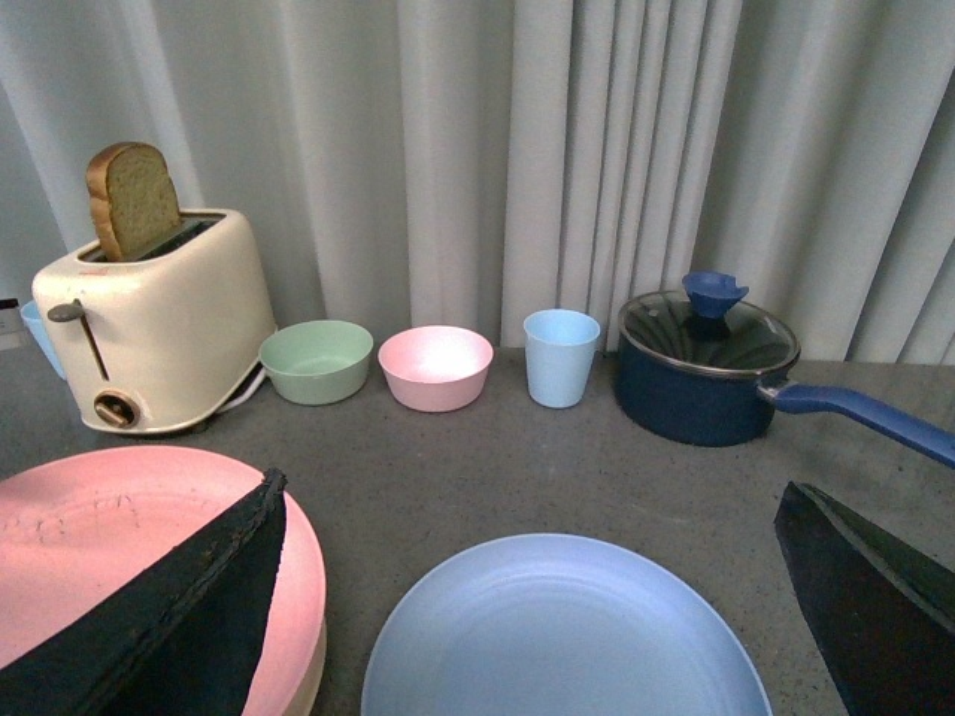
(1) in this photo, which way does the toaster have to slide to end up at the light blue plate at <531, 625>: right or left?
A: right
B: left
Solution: A
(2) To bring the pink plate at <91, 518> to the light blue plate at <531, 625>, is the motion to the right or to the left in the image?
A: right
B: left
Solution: A
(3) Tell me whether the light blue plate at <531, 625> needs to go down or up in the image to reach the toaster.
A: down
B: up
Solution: B
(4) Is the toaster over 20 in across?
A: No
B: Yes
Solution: A
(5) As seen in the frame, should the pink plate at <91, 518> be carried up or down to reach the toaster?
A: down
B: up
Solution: B
